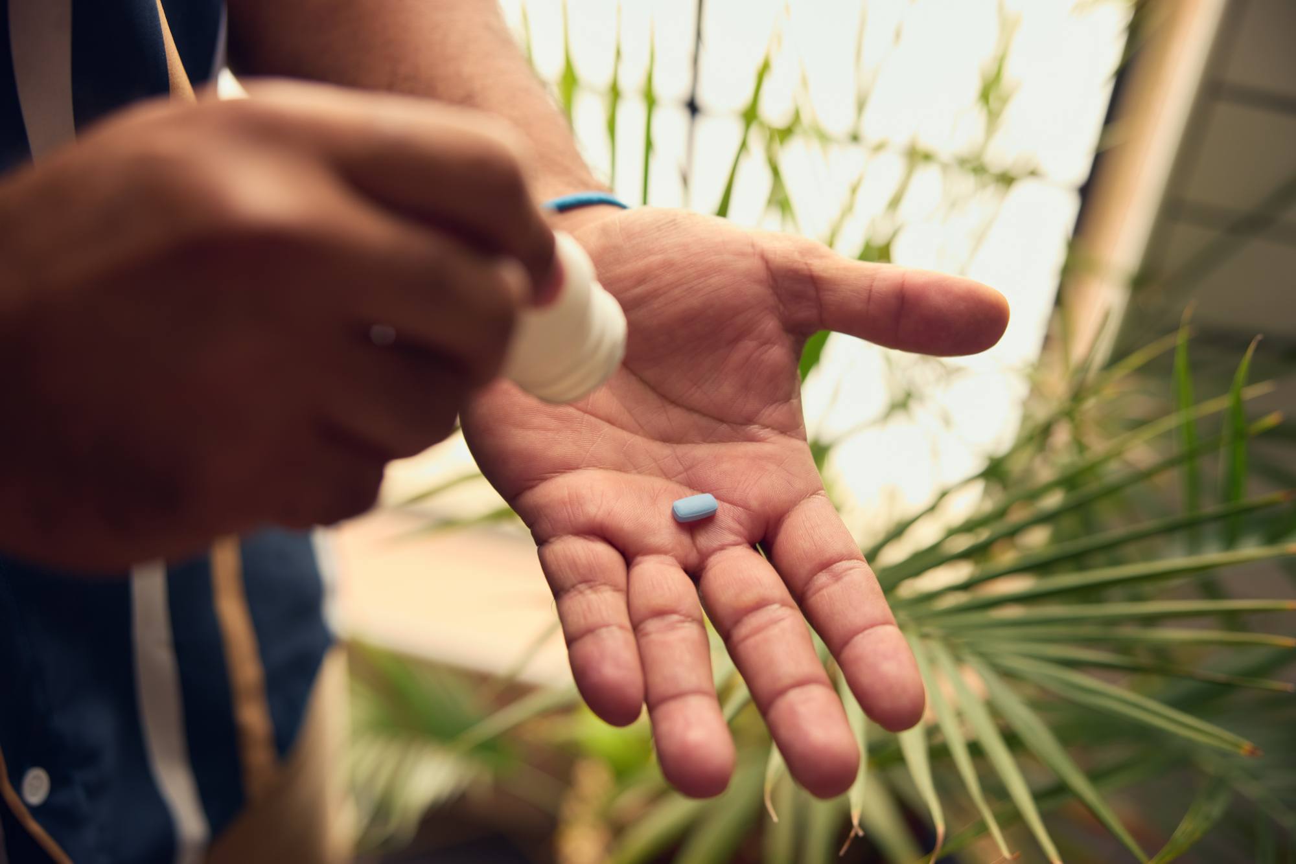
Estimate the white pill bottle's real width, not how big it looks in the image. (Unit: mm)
37 mm
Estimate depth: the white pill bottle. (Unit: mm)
246 mm
